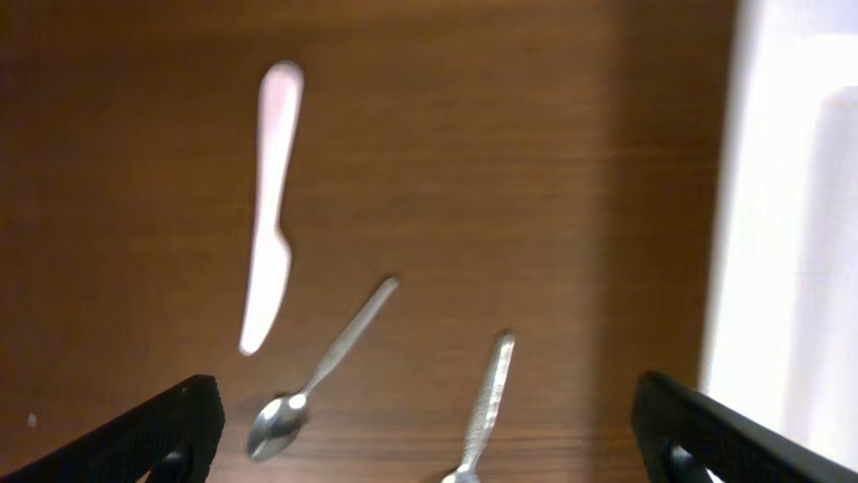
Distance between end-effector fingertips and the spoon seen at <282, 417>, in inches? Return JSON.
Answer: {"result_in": 8.8}
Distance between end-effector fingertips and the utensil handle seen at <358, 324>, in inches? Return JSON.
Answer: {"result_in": 7.0}
